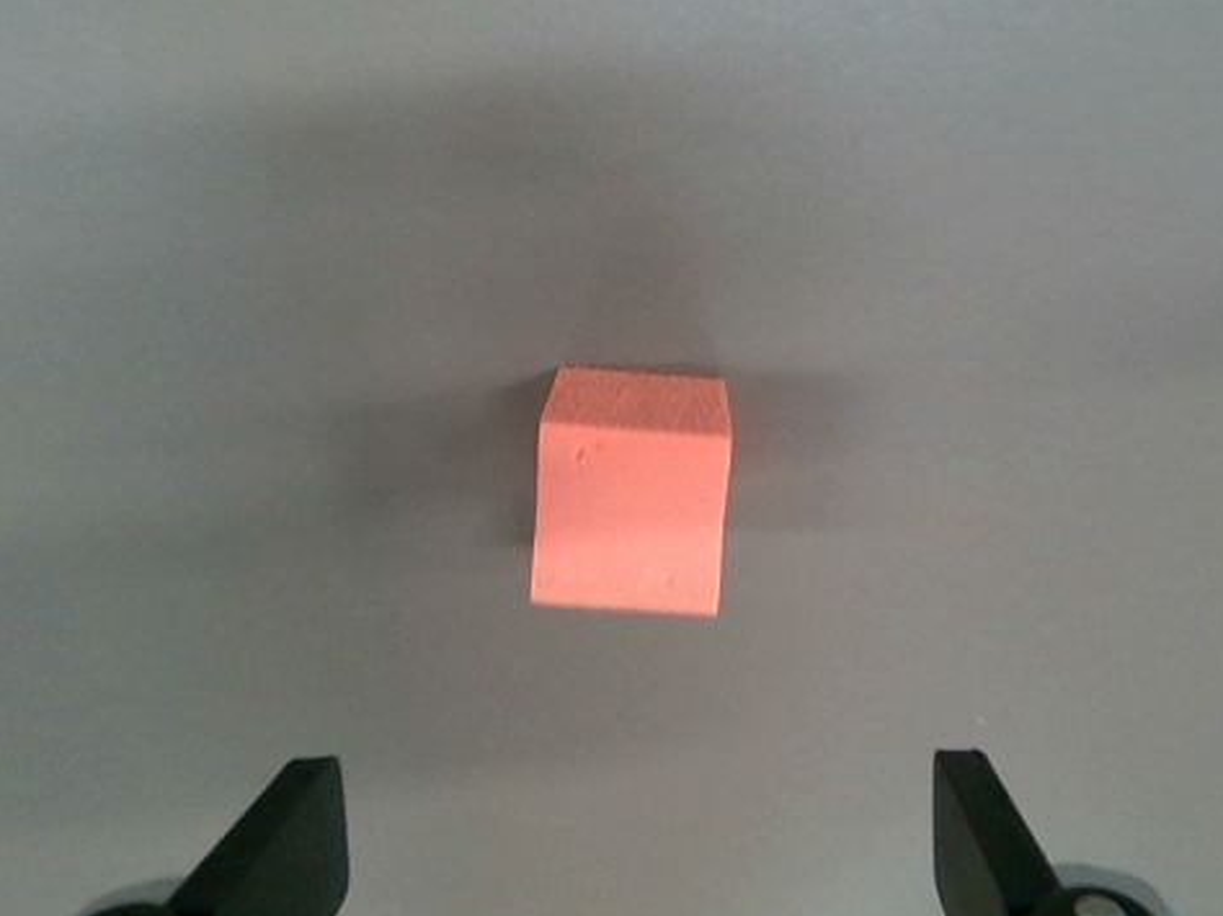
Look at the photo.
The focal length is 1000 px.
The real width of the orange block near (633, 442) is roughly 59 mm.
Relative to the camera, the orange block near (633, 442) sits at a depth of 316 mm.
